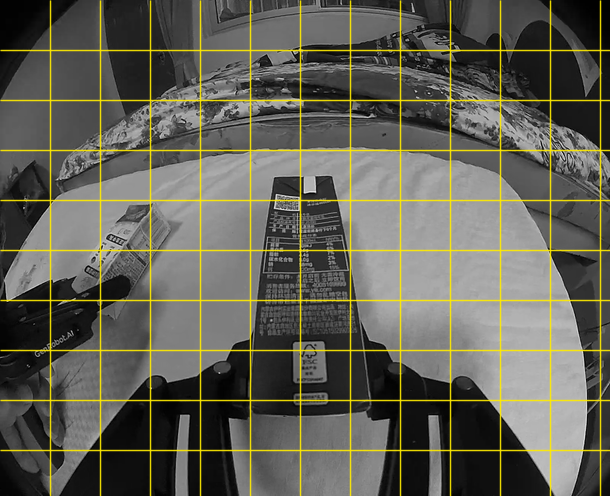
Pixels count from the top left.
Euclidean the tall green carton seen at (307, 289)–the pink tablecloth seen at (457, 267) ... 12.6 centimeters
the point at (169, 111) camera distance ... 31.1 centimeters
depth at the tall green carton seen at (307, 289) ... 8.7 centimeters
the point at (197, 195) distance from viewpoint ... 23.8 centimeters
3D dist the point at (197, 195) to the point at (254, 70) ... 74.9 centimeters
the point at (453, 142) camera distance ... 25.5 centimeters
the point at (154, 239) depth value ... 18.5 centimeters
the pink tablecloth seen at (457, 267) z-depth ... 14.7 centimeters
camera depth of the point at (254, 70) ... 63.0 centimeters
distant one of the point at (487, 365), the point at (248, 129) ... The point at (248, 129)
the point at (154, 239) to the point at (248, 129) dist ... 22.7 centimeters
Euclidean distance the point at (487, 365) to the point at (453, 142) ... 30.0 centimeters
